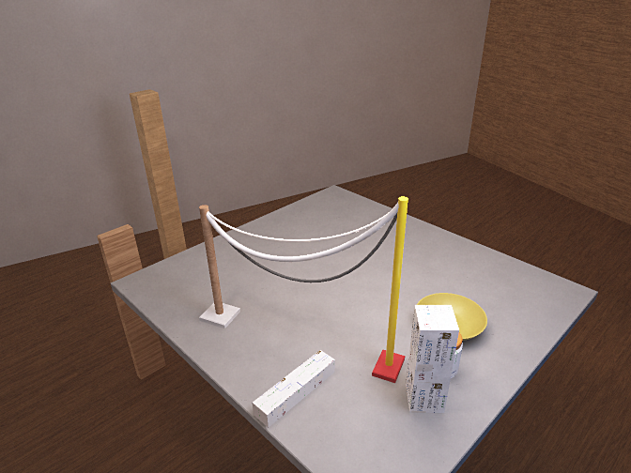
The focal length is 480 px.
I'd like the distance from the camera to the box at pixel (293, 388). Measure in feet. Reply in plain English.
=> The distance between the lens and the box at pixel (293, 388) is 3.2 feet.
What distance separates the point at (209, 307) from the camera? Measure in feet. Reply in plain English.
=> The point at (209, 307) is at a depth of 4.1 feet.
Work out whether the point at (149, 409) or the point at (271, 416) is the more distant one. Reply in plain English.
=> Of the point at (149, 409) and the point at (271, 416), the one sitting further away is the point at (149, 409).
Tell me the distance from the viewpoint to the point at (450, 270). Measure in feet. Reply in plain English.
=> The depth of the point at (450, 270) is 4.6 feet.
